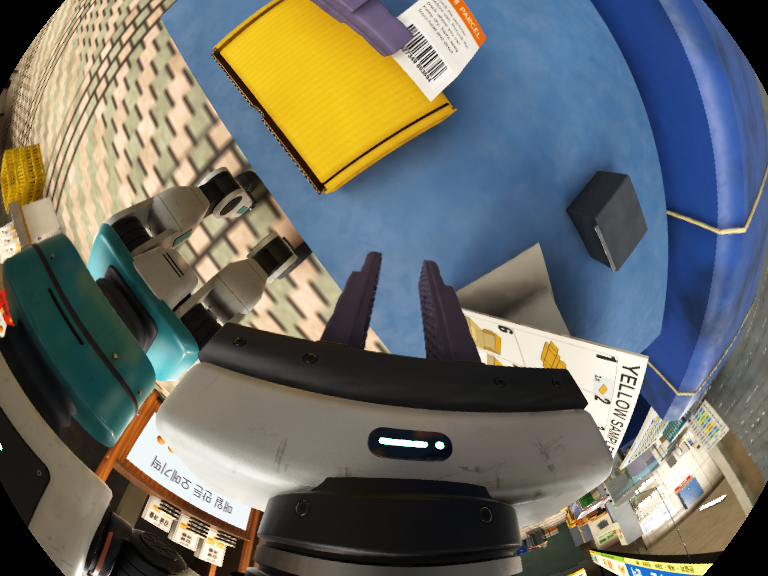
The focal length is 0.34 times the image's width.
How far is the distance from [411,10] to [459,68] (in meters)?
0.070

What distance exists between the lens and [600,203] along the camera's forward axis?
0.887ft

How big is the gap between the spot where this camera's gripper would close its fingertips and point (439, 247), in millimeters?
173

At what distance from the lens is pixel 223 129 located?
88.4cm

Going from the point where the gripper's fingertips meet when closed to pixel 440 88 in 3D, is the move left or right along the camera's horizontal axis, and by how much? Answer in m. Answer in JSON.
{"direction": "right", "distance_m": 0.035}

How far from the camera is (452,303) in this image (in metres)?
0.140

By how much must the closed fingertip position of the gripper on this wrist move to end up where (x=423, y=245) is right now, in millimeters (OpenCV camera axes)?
(43, -46, 153)

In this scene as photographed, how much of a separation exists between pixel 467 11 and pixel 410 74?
10.7 cm

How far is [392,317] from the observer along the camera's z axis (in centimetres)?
40.8

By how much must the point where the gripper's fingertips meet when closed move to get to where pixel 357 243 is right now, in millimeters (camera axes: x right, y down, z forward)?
(-50, -48, 149)

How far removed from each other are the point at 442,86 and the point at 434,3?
0.081m

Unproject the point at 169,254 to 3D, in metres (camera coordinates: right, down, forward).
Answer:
(-0.434, -0.068, 0.395)

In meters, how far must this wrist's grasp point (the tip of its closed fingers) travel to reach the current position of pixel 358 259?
0.169

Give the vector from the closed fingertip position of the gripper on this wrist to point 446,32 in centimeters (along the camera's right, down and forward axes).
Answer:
(3.9, -19.8, -7.1)

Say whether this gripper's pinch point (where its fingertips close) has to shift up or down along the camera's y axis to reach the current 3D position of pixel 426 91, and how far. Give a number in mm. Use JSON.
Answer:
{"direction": "up", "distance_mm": 148}

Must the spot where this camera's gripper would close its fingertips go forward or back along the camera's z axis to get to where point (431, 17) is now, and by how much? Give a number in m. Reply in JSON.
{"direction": "back", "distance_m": 0.085}

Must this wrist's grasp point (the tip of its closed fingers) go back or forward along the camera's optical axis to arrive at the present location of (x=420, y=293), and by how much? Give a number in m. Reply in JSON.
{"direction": "back", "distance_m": 0.019}

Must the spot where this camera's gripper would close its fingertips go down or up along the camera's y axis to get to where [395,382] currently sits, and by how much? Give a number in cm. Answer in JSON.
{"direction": "down", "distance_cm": 4.1}

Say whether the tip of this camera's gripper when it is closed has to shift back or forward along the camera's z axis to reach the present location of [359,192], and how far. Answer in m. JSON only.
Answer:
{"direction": "forward", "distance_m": 0.120}

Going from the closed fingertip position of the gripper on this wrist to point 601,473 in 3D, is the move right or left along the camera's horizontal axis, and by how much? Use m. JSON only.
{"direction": "right", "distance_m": 0.046}
